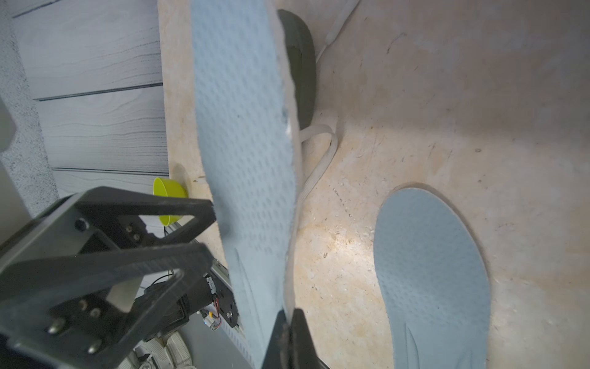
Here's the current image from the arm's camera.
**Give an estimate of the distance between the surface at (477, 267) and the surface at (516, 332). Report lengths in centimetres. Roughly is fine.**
about 5 centimetres

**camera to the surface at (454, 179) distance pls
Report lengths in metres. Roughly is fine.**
about 0.16 metres

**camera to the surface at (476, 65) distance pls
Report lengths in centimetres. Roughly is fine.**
about 14 centimetres

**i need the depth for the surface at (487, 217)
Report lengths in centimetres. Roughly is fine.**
about 15 centimetres

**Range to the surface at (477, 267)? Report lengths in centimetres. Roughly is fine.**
about 16 centimetres

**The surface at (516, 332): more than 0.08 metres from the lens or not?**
yep

